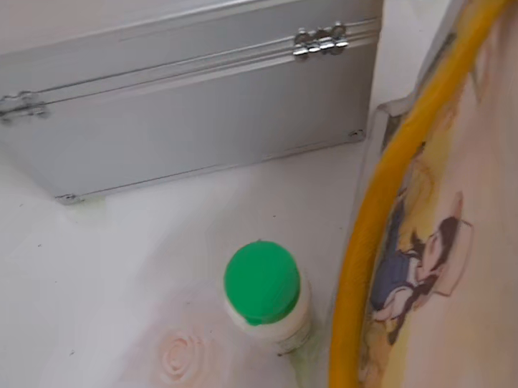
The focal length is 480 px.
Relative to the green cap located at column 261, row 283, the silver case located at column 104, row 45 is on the left in the image.
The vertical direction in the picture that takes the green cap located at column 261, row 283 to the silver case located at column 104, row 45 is up.
